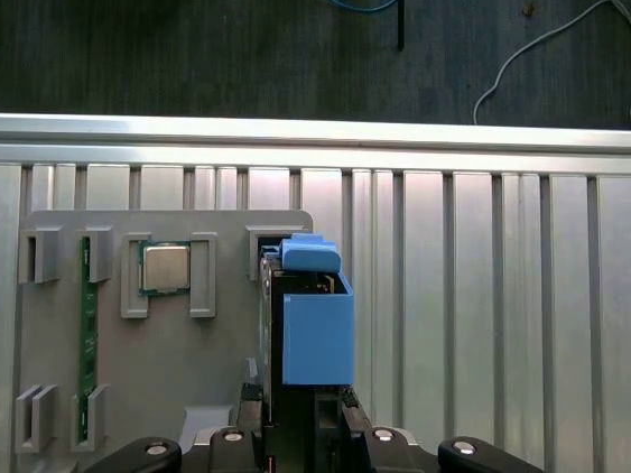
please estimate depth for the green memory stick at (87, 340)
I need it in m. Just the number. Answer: 0.295
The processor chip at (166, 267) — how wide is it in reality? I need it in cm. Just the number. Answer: 3.1
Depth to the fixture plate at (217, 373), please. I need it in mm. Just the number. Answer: 315
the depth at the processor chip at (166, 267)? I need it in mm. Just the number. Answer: 306
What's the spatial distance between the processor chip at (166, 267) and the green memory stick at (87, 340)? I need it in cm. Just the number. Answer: 7.0
